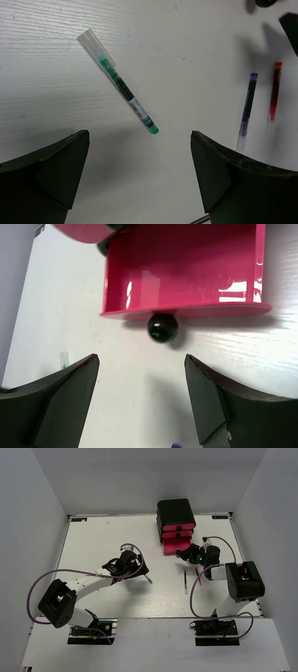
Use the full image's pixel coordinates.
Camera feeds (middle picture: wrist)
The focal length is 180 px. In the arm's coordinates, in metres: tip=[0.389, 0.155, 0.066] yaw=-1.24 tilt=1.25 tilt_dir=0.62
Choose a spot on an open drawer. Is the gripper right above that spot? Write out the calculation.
Open drawer: pixel (186, 271)
Where the gripper would land: (176, 365)
Offset right in the image ≈ 0.022 m
Offset up in the image ≈ 0.095 m
Image right, in the arm's axes = (cos(yaw), sin(yaw)) = (cos(-1.24), sin(-1.24)) = (0.325, -0.946)
Image up, in the arm's axes = (-sin(yaw), cos(yaw)) = (0.946, 0.325)
Move = offset right × image right + offset up × image up = 0.022 × (0.325, -0.946) + 0.095 × (0.946, 0.325) = (0.097, 0.010) m
Goal = tip + move = (0.389, 0.155) + (0.097, 0.010) = (0.486, 0.165) m
Distance to move = √(0.097² + 0.010²) = 0.098 m
Lined up (within 0.02 m)? 0.098 ≥ 0.02, so no
